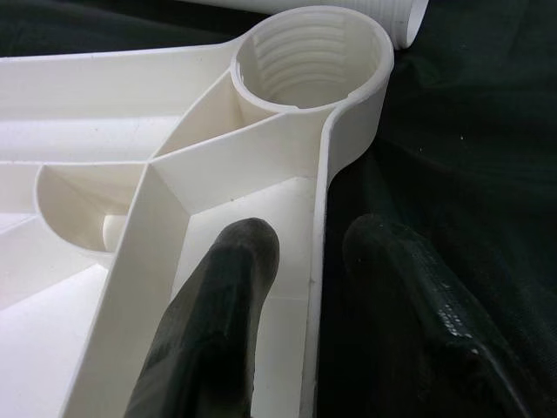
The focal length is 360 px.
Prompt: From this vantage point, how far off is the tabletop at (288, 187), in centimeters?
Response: Estimated at 14.4 cm.

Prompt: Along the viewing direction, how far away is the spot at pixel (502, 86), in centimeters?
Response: It's roughly 15.6 cm from the lens.

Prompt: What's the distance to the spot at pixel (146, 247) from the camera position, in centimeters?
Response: Roughly 12.7 cm.

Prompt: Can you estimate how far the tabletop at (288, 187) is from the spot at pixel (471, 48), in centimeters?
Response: Somewhere around 11.6 cm.

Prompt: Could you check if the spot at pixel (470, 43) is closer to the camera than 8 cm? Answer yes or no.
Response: No.

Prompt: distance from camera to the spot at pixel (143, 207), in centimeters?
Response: 12.8 cm or so.

